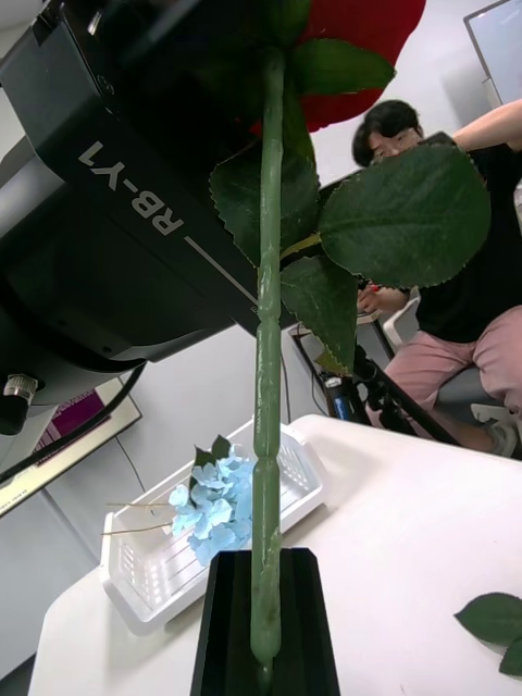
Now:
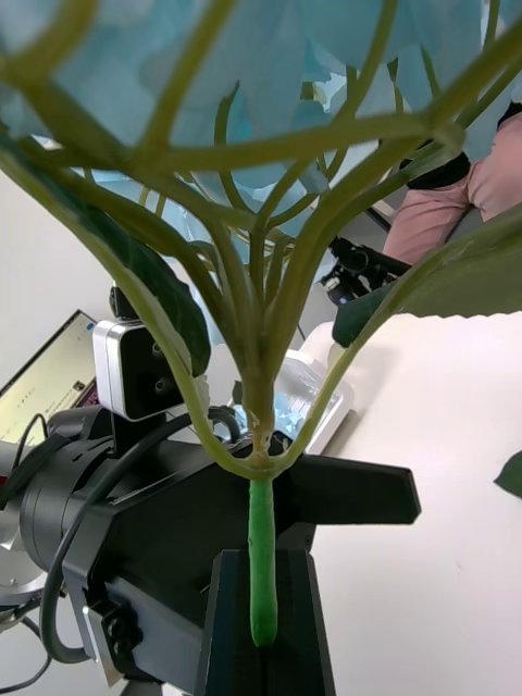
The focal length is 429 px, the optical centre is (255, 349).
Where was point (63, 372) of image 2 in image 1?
hidden
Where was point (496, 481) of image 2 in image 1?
[456, 615]
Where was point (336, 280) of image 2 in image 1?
[338, 380]
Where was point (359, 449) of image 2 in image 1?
[321, 542]
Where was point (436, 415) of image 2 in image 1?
[409, 535]
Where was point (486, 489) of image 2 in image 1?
[445, 620]
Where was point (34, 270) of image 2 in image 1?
hidden
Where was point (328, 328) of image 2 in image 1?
[316, 419]
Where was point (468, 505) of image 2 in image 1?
[423, 629]
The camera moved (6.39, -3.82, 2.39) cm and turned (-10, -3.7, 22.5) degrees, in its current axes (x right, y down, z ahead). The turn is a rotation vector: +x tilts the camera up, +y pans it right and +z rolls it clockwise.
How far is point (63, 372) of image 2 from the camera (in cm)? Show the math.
In image 1: hidden, so can't triangulate
Estimated depth ~ 214.7 cm
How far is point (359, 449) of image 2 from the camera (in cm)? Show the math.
In image 1: (321, 542)
Lens distortion: small
Without the rotation = (321, 542) rotated by (10, 3.7, -22.5) degrees = (397, 419)
Parallax in x = 397 - 359 = 38 px
Pixels from centre = 397 - 255 = 142 px
Depth = (focal length * move right - pixels from centre * move ahead) / parallax = (429 * 6.39 - 142 * 2.39) / 38 = (2741.31 - 339.38) / 38 = 2401.93 / 38 = 63.2 cm
